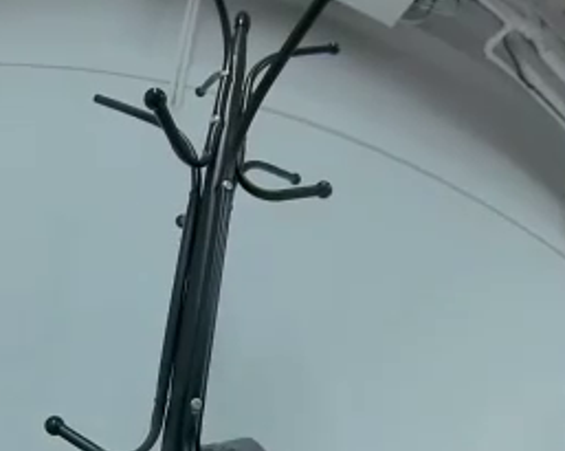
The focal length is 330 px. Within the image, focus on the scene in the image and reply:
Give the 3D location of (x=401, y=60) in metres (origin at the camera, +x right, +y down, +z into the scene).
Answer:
(0.708, -0.993, 2.042)

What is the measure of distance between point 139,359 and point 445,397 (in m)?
1.177

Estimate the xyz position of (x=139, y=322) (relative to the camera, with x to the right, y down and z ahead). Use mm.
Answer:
(-396, 256, 842)

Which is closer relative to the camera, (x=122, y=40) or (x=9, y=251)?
(x=9, y=251)

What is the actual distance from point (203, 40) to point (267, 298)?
3.975ft

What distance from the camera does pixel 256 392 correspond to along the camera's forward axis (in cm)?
89.2

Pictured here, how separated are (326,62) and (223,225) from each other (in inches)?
63.18

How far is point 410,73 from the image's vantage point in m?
2.020

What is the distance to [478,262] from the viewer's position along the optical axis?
5.283 feet

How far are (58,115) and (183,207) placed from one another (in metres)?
0.594

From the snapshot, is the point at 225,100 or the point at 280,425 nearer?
the point at 225,100

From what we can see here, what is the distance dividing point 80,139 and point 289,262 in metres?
0.834

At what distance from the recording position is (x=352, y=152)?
153.5cm

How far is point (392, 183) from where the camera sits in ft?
5.113

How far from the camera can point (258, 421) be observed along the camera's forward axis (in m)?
0.856

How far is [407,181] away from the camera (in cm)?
161.3

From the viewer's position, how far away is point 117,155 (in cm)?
107.7

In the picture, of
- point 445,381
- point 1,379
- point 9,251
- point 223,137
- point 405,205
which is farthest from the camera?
point 405,205

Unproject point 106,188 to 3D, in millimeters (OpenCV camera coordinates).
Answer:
(-547, -146, 1002)

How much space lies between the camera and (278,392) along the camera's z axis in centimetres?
92.2

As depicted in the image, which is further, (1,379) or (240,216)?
(240,216)

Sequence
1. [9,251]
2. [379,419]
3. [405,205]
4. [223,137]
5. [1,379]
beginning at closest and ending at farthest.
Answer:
1. [223,137]
2. [1,379]
3. [9,251]
4. [379,419]
5. [405,205]

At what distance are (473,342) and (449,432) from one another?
1.385ft
